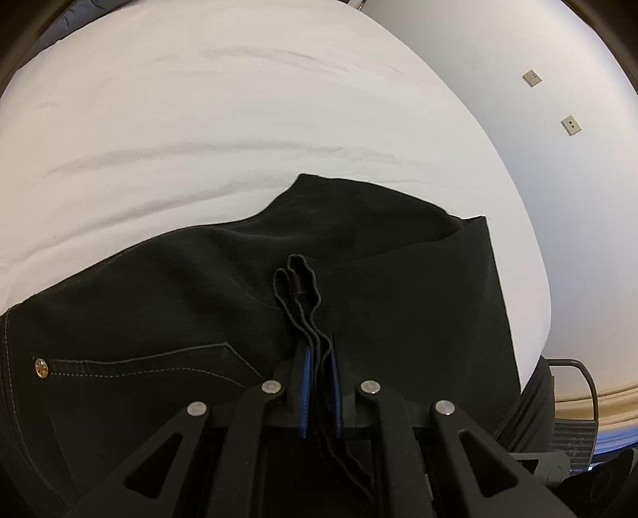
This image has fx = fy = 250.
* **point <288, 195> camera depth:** 17.5 centimeters
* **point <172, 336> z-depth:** 11.2 centimeters
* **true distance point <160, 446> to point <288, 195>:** 17.0 centimeters
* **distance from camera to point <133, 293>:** 11.4 centimeters
